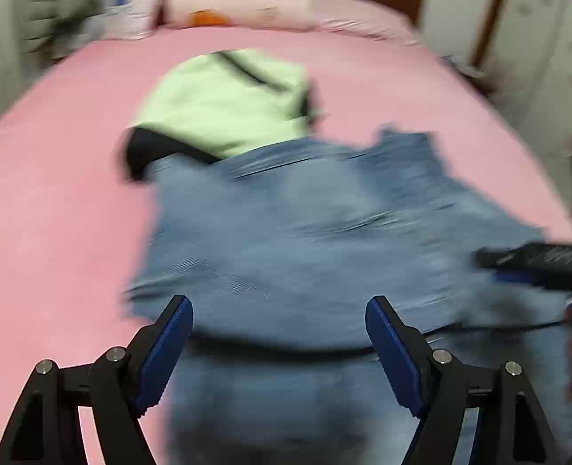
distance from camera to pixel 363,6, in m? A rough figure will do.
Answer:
Approximately 1.06 metres.
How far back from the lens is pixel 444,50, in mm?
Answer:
Looks like 1368 millimetres.
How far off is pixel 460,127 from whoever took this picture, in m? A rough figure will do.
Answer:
Close to 0.57 metres.
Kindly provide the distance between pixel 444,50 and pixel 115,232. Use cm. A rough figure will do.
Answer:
I'd say 214 centimetres.
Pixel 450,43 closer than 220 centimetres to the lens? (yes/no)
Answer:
yes
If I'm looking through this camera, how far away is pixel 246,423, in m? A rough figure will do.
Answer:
0.17 metres or so.
